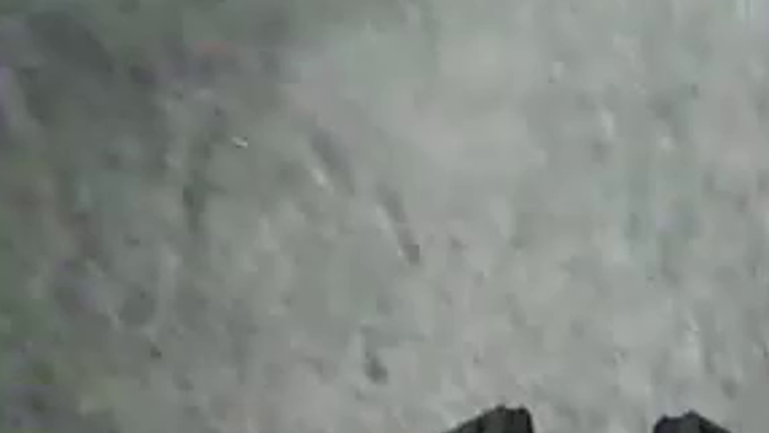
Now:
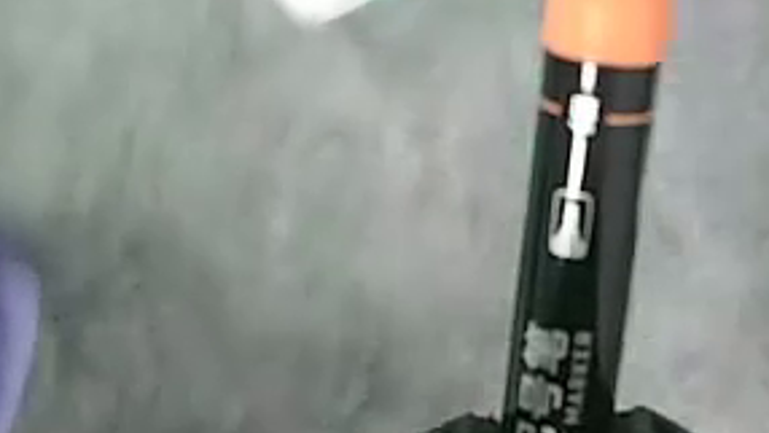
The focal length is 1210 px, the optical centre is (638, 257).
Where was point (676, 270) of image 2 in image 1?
out of view
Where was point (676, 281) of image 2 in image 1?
out of view
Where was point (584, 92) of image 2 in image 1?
out of view
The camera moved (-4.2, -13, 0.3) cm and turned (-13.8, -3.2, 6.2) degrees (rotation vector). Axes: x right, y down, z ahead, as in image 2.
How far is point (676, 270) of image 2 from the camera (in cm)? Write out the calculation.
In image 1: out of view, so can't triangulate
Estimated depth ≈ 22.2 cm
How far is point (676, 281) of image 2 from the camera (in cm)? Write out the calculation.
In image 1: out of view, so can't triangulate
Estimated depth ≈ 22.2 cm
